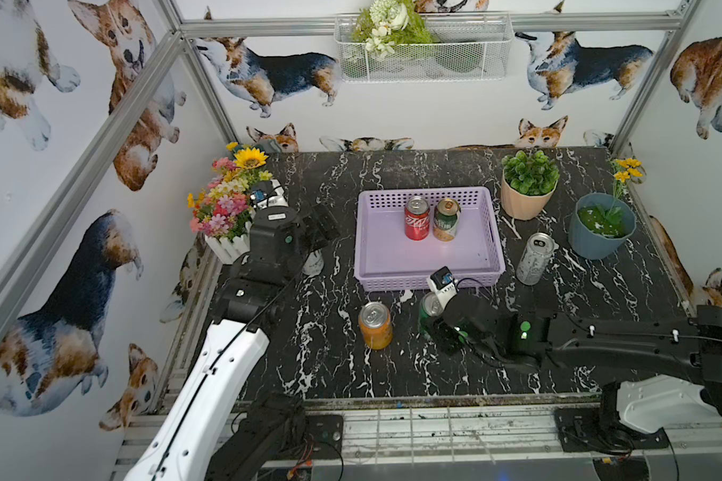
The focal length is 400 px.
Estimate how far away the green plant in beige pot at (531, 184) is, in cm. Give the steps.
Real span ≈ 18.2 cm
Edge pixels: (529, 150), (533, 219)
Span in the image = √((533 − 529)² + (219 − 150)²) = 69 px
Depth = focal length × real span ÷ span in the image = 400 × 18.2 ÷ 69 = 105.5 cm
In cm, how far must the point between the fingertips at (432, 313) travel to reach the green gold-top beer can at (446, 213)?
24.7
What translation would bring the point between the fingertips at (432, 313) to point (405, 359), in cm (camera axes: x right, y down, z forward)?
-5.7, 11.1, 3.8
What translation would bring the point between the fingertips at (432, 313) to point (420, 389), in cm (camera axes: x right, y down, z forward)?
-2.6, 15.7, 0.2
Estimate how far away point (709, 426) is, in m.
0.773
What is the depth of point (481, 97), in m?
1.134
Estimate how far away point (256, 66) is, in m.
1.042
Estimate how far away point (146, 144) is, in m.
0.830
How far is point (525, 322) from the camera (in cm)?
59.5
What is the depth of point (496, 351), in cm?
59.2
